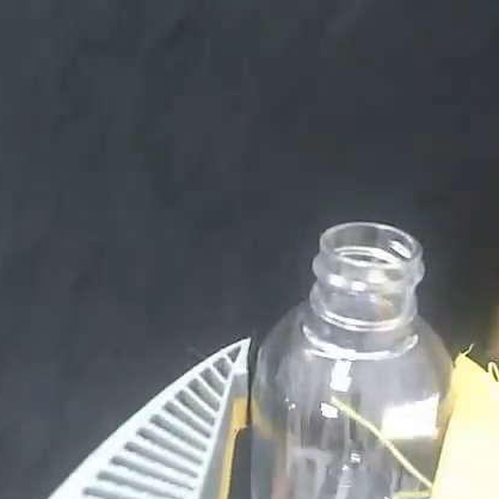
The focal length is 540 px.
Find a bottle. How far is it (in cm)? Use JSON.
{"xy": [356, 345], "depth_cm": 10.6}
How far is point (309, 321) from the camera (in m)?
0.111
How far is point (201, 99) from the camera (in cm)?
24.9
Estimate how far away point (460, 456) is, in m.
0.094
